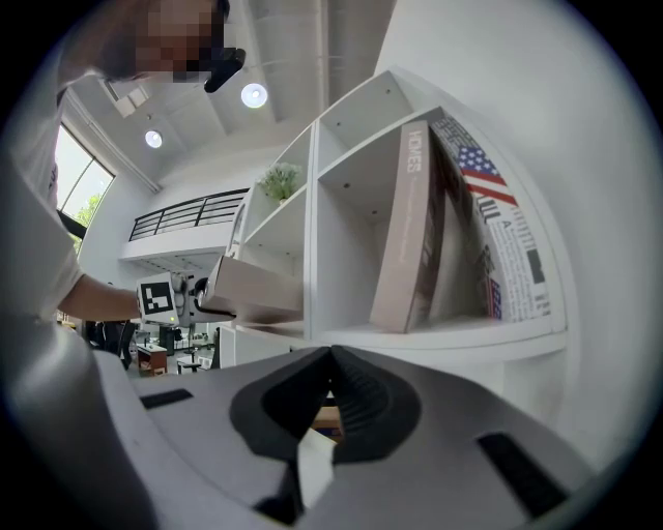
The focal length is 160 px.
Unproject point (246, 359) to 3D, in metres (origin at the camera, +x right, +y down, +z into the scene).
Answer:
(-0.301, 0.328, 0.453)

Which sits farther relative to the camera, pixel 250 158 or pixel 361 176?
pixel 250 158

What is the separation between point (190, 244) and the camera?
93.43 inches

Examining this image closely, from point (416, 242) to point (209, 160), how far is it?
16.059 feet

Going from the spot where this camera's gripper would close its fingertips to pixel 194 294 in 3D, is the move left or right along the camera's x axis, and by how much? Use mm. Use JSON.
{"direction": "left", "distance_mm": 275}

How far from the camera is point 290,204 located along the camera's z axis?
0.371 metres

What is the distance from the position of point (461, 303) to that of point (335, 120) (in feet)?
2.019

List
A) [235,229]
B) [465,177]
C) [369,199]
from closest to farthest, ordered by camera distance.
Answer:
1. [465,177]
2. [369,199]
3. [235,229]

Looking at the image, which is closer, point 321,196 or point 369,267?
point 321,196

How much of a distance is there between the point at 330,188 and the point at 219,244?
2.808m

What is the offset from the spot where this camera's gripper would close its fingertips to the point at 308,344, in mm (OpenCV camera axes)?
(-30, 65, 112)

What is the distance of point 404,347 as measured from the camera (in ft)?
0.425

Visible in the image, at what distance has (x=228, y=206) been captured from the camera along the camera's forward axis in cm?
255.4

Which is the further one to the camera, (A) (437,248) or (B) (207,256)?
(B) (207,256)

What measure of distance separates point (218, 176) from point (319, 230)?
399.2 centimetres

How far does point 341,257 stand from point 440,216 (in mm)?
188

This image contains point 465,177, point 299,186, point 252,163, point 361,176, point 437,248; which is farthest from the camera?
point 252,163

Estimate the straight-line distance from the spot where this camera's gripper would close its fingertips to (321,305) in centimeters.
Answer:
12.4

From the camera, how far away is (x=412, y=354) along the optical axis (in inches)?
4.84

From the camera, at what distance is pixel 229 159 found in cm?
278.5

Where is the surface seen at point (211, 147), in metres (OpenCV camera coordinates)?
(-3.246, -3.174, 2.954)

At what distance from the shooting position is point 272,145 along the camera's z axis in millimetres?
2753

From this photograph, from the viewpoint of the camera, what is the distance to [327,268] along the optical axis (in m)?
0.260

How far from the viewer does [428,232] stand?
150 mm

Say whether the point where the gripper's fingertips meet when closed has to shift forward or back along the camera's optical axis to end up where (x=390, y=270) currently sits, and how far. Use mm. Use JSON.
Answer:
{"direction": "forward", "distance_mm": 45}

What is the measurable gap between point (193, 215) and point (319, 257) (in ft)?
12.835

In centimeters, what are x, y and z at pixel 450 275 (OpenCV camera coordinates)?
(25.8, 2.3, 29.6)
